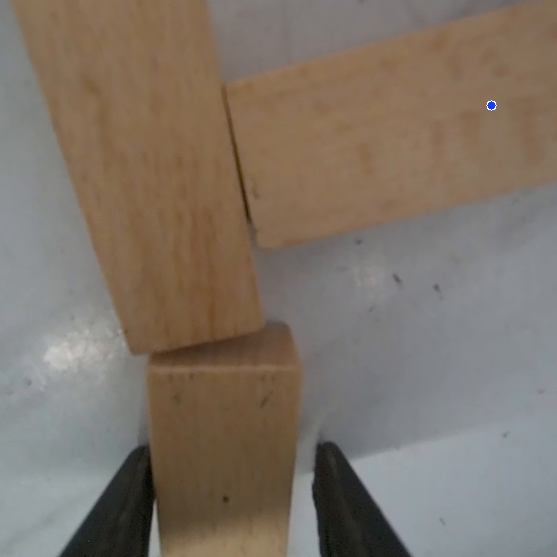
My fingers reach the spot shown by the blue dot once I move 37mm right, 80mm up and 4mm back.
